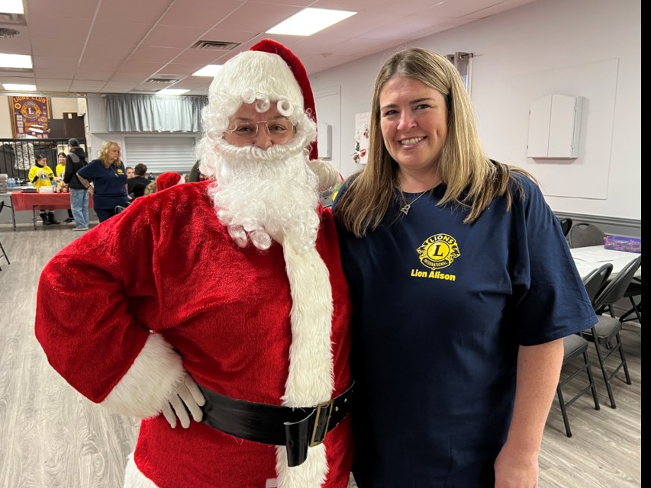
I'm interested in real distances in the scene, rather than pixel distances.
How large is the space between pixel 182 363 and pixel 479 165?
0.87 meters

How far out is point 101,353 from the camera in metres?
1.01

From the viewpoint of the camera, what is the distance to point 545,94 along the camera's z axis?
505 cm

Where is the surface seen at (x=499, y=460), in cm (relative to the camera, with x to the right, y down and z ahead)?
(43, 53, 120)

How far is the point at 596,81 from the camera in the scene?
455cm

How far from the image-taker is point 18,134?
14.5 m

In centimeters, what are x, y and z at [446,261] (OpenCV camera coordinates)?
(29, 4, 116)

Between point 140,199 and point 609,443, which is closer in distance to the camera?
point 140,199

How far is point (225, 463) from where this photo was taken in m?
1.08

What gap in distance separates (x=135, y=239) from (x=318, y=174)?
0.54 metres

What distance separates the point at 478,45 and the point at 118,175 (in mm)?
5415

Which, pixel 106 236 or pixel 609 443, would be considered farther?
pixel 609 443

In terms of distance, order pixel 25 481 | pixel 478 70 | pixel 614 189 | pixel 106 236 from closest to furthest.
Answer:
pixel 106 236 → pixel 25 481 → pixel 614 189 → pixel 478 70

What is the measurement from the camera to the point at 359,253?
127 centimetres

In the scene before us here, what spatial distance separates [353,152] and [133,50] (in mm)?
3723

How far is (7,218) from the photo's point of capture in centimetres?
970

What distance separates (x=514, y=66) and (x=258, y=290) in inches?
207

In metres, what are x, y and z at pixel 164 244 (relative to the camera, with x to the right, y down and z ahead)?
(-0.34, 0.00, 1.03)

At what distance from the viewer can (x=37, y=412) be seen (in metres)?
2.86

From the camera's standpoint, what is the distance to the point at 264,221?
3.73ft

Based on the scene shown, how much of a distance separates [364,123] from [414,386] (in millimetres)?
7083

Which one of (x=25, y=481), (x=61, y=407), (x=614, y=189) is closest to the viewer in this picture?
(x=25, y=481)

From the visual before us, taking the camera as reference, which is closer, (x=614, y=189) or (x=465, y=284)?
(x=465, y=284)
